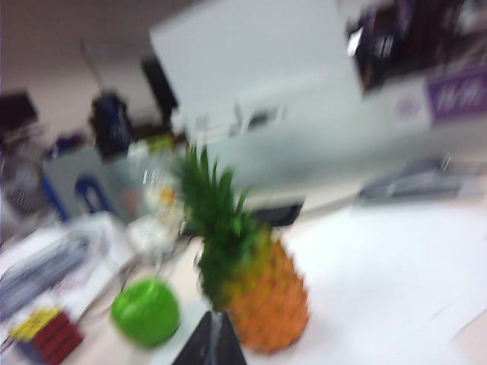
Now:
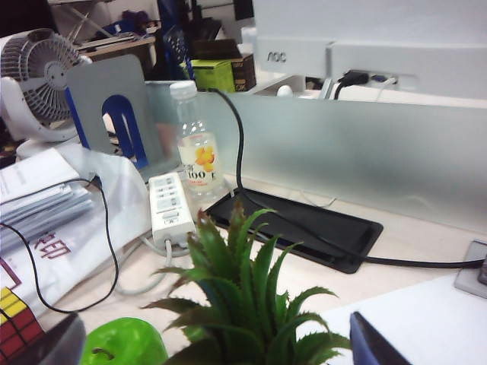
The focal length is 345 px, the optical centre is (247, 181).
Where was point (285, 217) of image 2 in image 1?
hidden
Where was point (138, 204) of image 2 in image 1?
[125, 239]
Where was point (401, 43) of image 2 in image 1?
[278, 84]
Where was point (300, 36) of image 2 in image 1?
[214, 100]
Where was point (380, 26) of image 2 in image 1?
[262, 78]
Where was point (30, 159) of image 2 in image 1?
[22, 243]
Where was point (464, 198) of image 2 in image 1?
[344, 160]
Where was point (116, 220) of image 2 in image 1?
[111, 252]
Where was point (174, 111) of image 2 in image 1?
[134, 176]
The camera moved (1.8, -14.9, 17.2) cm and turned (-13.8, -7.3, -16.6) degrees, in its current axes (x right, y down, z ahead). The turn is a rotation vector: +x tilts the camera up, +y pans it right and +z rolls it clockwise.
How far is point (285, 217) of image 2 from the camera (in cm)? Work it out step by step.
Same point in image 1: hidden, so can't triangulate
Depth ≈ 52.0 cm
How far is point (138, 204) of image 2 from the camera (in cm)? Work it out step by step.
Same point in image 1: (125, 239)
Lens distortion: small
Corrected for the turn = (125, 239) rotated by (13.8, 7.3, 16.6) degrees = (173, 126)
Disparity in y = 126 - 204 = -78 px
Pixels from centre = 126 - 181 = -55 px
Depth = (focal length · move down - pixels from centre · move ahead) / disparity = (345 · (-14.9) - (-55) · 17.2) / (-78) = (-5140.5 - (-946)) / (-78) = -4194.5 / (-78) = 53.8 cm
